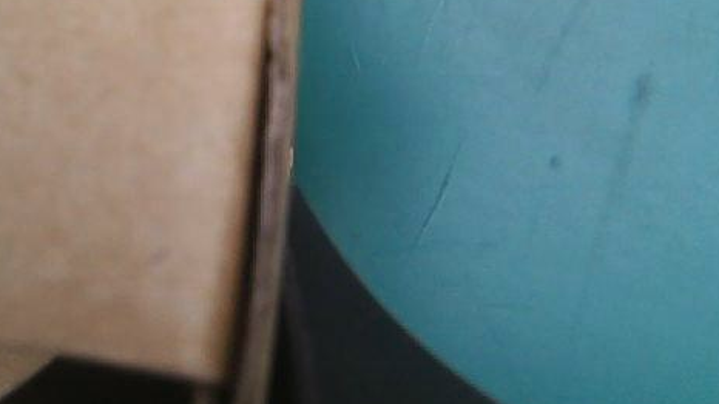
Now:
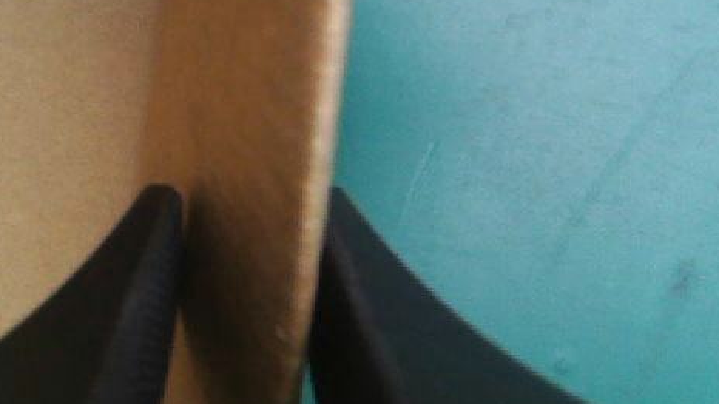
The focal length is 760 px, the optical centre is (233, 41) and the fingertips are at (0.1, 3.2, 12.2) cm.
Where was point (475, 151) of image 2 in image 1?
[475, 4]
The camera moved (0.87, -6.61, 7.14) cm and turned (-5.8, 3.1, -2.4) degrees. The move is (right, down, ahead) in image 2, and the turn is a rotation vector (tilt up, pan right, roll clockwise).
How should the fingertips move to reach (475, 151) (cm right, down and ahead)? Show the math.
Same point in image 1: (475, 4)
Lens distortion: small
Corrected for the turn = (475, 4) rotated by (5.8, -3.1, 2.4) degrees = (435, -63)
Parallax in y = -63 - 151 = -214 px
Pixels from centre = -63 - 41 = -104 px
Depth = (focal length * move down - pixels from centre * move ahead) / parallax = (760 * (-6.61) - (-104) * 7.14) / (-214) = (-5023.6 - (-742.56)) / (-214) = -4281.04 / (-214) = 20.0 cm
Right of the camera = (x - centre x) * depth / focal length = (475 - 233) * 20.0 / 760 = 6.4 cm
Down from the camera = (y - centre y) * depth / focal length = (151 - 41) * 20.0 / 760 = 2.9 cm
Offset = (right, down, depth) - fingertips = (6.4, 2.9, 20.0) - (0.1, 3.2, 12.2) = (6.3, -0.3, 7.8) cm
Would closing now pinch that exact spot? no
